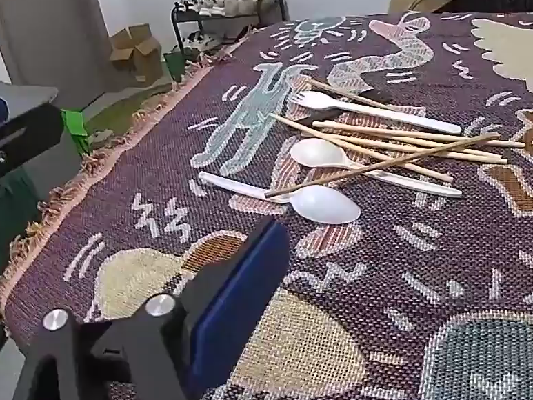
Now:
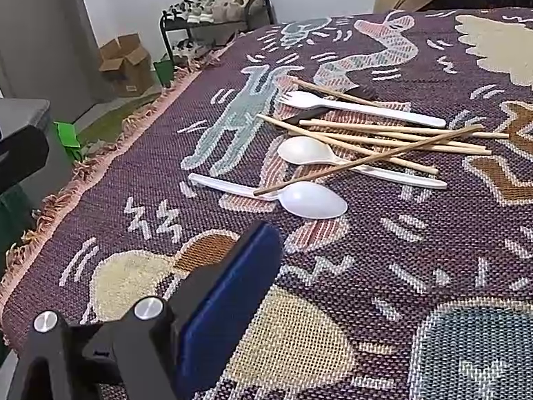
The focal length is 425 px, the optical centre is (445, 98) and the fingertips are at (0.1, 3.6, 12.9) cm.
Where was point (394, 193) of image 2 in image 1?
[408, 200]
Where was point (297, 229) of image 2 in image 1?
[309, 233]
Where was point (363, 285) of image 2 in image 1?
[376, 293]
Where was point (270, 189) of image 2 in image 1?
[282, 191]
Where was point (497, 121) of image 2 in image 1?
[513, 130]
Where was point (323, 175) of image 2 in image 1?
[336, 179]
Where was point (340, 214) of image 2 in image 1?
[352, 220]
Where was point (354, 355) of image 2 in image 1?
[365, 364]
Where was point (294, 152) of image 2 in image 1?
[307, 154]
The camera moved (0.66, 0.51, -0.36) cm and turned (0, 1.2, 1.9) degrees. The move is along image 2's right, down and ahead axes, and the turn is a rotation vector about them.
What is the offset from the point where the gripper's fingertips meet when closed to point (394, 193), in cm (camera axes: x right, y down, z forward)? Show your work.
In image 1: (408, 200)
Lens distortion: small
With the camera's turn undone = (408, 200) rotated by (0, -1.2, -1.9) degrees = (402, 202)
Disparity in y = 202 − 193 = 9 px, too small to triangulate
Depth by eye ≈ 30.3 cm
Right of the camera = (x − centre x) × depth ÷ focal length = (394 − 445) × 30.3 ÷ 425 = -3.6 cm
Down from the camera = (y − centre y) × depth ÷ focal length = (193 − 98) × 30.3 ÷ 425 = 6.8 cm
From the fingertips = (right, down, depth) − fingertips = (-3.6, 6.8, 30.3) − (0.1, 3.6, 12.9) = (-3.7, 3.2, 17.4) cm
Is that point where the fingertips would close? no
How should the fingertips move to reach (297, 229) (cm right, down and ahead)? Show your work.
In image 1: (309, 233)
Lens distortion: noticeable, but triangulation still works here
With the camera's turn undone = (309, 233) rotated by (0, -1.2, -1.9) degrees = (304, 239)
Disparity in y = 239 − 229 = 10 px
Pixels from centre = 239 − 98 = 141 px
Depth = (focal length × move down − pixels from centre × move ahead) ÷ disparity = (425 × 0.51 − 141 × (-0.36)) ÷ 10 = (216.75 − (-50.76)) ÷ 10 = 267.51 ÷ 10 = 26.8 cm
Right of the camera ≈ -10.1 cm
Down from the camera ≈ 8.9 cm
From the fingertips = (right, down, depth) − fingertips = (-10.1, 8.9, 26.8) − (0.1, 3.6, 12.9) = (-10.2, 5.3, 13.9) cm
Is that point where the fingertips would close? no
